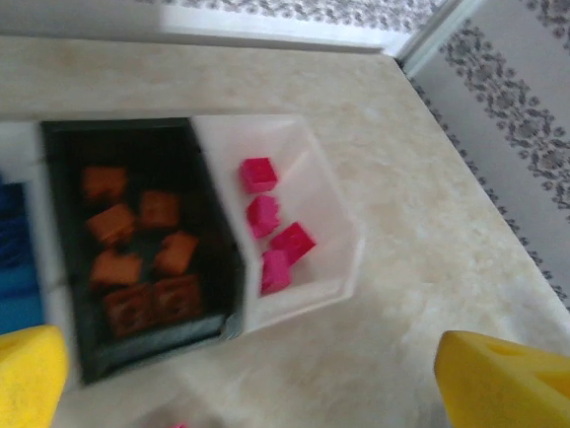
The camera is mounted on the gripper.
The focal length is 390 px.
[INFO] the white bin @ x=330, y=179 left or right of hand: right
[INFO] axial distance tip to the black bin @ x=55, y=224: 5.7 in
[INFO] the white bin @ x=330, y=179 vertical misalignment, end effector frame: 2.5 in down
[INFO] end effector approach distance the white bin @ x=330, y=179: 10.5 in
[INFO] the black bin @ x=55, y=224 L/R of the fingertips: left
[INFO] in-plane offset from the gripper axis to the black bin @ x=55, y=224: 4.9 in left; 1.8 in down
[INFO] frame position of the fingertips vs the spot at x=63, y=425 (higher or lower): higher
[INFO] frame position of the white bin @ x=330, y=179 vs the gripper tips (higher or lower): higher
